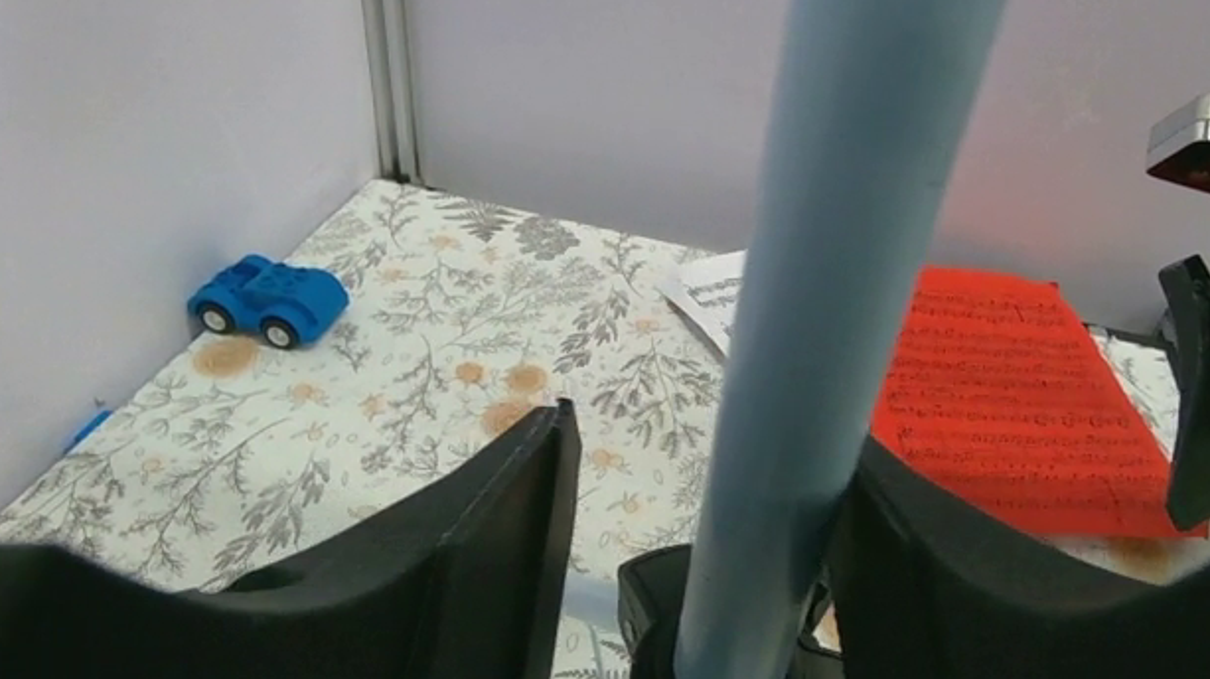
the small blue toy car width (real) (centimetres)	5.2
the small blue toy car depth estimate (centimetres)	57.5
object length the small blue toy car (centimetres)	9.2
